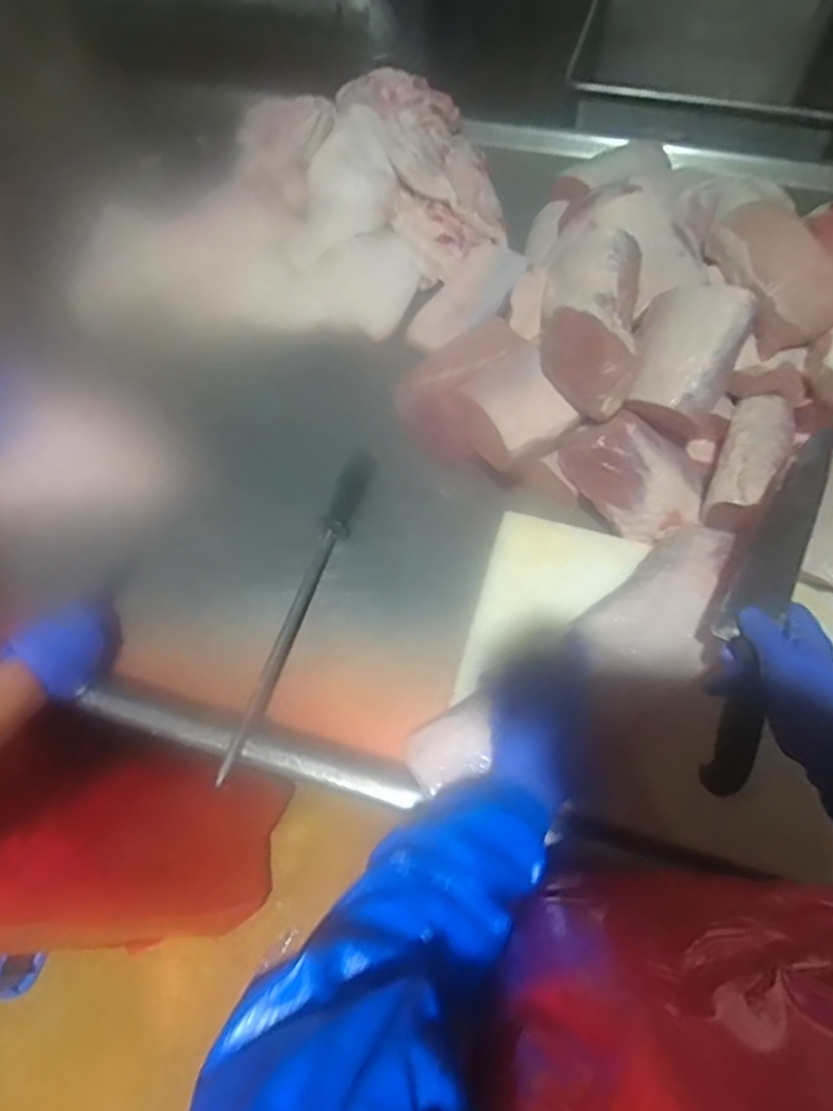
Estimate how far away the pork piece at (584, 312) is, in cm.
68.7
